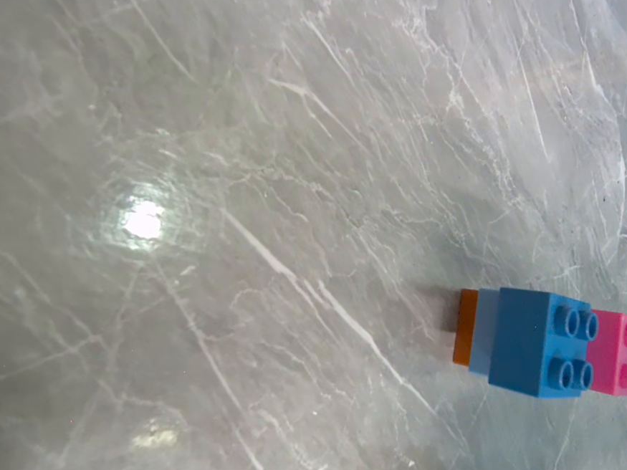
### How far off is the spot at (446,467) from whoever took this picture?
20.6 centimeters

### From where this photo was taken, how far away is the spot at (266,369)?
15.2 centimeters

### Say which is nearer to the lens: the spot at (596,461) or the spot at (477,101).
the spot at (477,101)

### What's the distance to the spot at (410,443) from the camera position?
19.2 centimeters

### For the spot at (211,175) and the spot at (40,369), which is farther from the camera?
the spot at (211,175)

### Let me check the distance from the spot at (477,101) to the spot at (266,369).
14.7 centimeters

